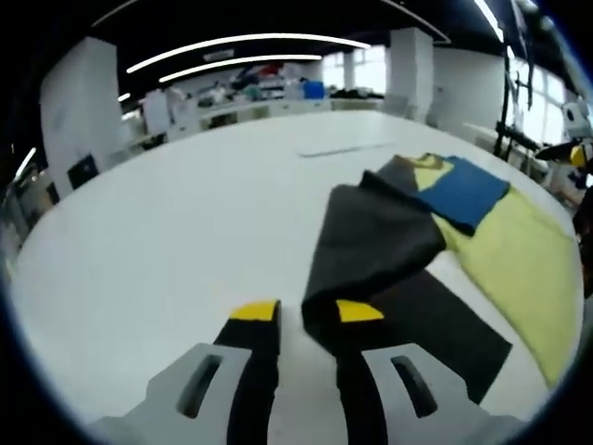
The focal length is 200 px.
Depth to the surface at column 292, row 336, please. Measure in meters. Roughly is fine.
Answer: 0.11 meters
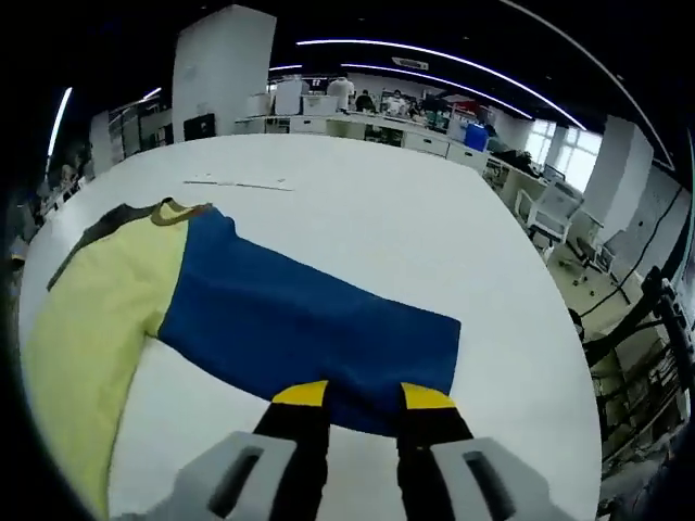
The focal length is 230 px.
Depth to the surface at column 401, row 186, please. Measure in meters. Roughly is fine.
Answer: 0.43 meters
